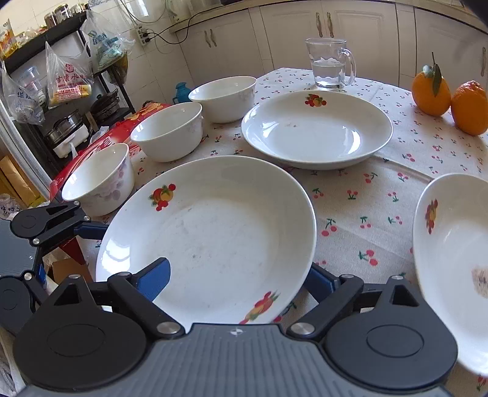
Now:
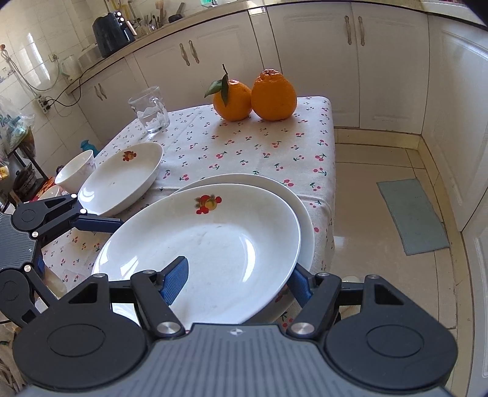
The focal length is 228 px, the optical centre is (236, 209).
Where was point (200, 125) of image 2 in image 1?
[390, 101]
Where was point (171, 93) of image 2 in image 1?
[293, 60]
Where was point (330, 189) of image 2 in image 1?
out of view
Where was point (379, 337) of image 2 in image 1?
on the gripper
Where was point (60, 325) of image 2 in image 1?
on the gripper
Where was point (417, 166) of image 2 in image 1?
out of view
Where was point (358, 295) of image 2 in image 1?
on the gripper
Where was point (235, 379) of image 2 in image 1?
on the gripper
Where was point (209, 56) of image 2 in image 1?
[346, 35]
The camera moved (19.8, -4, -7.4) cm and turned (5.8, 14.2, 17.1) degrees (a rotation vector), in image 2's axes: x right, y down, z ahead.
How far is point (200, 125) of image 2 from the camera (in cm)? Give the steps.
Match in image 1: (390, 101)
Lens distortion: too large to triangulate
Estimated depth ≈ 44.2 cm
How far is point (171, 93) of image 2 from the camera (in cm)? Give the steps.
Match in image 1: (293, 60)
Lens distortion: too large to triangulate
Estimated depth ≈ 122.3 cm
